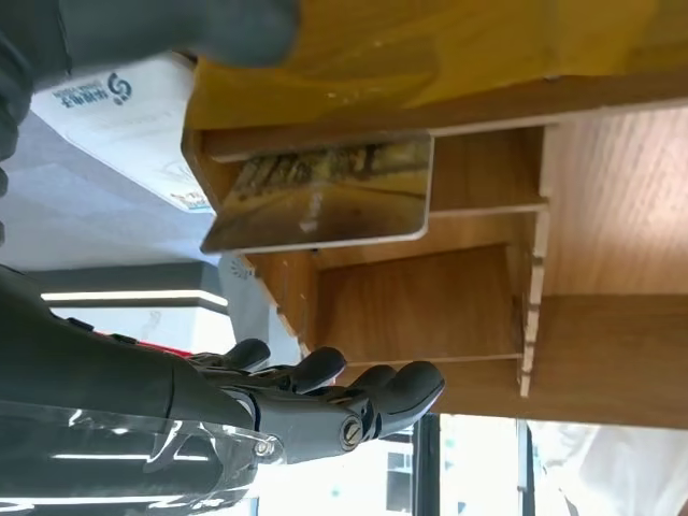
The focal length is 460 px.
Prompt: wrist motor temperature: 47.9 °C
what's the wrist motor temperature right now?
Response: 47.9 °C

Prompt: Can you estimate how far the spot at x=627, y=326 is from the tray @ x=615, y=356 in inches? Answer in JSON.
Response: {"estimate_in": 0.6}

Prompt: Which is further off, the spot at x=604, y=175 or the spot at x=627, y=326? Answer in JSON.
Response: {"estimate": "spot at x=627, y=326"}

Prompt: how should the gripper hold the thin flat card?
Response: lightly by its edges, without bending it

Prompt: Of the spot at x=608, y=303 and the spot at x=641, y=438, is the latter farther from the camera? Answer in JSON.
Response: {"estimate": true}

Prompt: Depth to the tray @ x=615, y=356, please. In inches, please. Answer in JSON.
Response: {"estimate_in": 8.8}

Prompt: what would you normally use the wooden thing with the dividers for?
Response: it's normally used for keeping small items sorted in separate compartments.

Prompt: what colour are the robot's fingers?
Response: they're dark grey, almost black.

